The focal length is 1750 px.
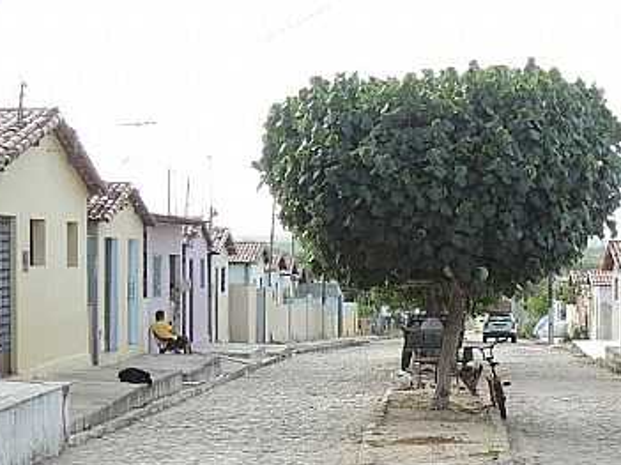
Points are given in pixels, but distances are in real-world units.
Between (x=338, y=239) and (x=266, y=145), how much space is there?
1.52 meters

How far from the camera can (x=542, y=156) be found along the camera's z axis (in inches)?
778

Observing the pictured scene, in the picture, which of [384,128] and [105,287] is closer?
[384,128]

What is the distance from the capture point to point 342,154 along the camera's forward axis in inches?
785

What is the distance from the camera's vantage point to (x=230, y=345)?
164 feet

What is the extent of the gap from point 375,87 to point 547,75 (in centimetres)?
202

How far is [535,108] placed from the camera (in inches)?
786

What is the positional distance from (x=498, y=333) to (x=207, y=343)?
18.3 metres

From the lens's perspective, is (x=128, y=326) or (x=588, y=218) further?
(x=128, y=326)

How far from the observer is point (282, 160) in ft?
68.4

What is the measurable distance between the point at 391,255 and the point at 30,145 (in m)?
9.57

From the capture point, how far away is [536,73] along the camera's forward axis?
20452 mm

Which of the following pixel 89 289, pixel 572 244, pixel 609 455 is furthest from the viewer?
pixel 89 289

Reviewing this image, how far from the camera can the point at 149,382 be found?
88.9 feet

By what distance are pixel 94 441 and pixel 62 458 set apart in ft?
7.56

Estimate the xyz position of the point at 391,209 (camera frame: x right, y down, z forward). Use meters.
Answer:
(0.93, -0.26, 20.01)

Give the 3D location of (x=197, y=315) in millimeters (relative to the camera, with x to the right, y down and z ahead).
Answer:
(-3232, 2387, 50412)

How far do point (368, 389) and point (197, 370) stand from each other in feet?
15.7

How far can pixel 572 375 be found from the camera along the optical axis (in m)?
38.1

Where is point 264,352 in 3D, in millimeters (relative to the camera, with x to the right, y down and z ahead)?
(-1216, 3185, 46407)

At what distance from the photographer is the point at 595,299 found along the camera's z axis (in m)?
71.2

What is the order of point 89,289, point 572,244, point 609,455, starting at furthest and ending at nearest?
point 89,289
point 572,244
point 609,455

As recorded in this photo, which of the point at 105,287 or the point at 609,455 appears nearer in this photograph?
the point at 609,455
